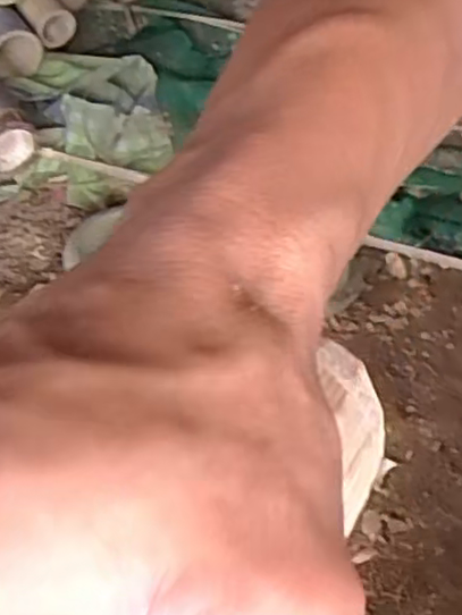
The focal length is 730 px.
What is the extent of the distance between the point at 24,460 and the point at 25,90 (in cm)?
69.2

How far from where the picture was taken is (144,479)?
0.300 ft

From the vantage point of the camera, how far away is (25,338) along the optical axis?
10.6cm

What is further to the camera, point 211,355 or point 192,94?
point 192,94

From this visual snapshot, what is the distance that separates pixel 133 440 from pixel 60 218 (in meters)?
0.618

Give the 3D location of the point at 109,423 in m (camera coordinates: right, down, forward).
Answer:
(-0.016, 0.015, 0.094)

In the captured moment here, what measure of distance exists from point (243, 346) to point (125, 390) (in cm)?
2.1

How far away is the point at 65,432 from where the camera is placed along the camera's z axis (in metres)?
0.091

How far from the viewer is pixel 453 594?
49.4 cm

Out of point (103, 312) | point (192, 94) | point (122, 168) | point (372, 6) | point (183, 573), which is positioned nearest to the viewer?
point (183, 573)

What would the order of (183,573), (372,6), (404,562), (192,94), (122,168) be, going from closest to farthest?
(183,573)
(372,6)
(404,562)
(122,168)
(192,94)

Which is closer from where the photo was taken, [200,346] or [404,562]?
[200,346]

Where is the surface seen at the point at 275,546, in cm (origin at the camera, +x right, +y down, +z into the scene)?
(0.6, 3.1, 9.4)

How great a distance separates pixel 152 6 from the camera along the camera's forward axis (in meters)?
0.850

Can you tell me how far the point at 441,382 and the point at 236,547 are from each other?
1.713 ft

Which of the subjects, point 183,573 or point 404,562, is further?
point 404,562

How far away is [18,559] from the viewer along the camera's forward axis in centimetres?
8.5

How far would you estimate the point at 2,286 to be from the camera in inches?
25.11

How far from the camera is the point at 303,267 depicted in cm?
12.8

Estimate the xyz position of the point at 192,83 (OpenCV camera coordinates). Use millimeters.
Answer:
(-42, -234, 776)

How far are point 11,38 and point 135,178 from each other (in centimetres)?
18.7

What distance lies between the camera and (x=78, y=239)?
605 millimetres

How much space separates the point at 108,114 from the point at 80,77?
57 mm
